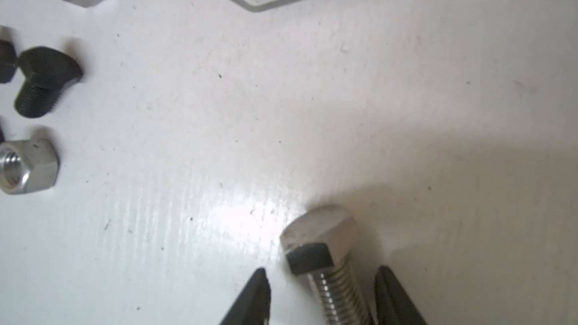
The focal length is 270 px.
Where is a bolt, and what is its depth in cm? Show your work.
Position in the image: (50, 69)
Edges: (14, 104), (63, 53)
Span in the image = √((63 − 14)² + (104 − 53)²) = 71 px
Real span ≈ 3.1 cm
Distance from the camera = focal length × real span ÷ span in the image = 270 × 3.1 ÷ 71 = 11.8 cm
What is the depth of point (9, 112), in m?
0.14
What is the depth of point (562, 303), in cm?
8.5
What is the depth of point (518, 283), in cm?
8.8
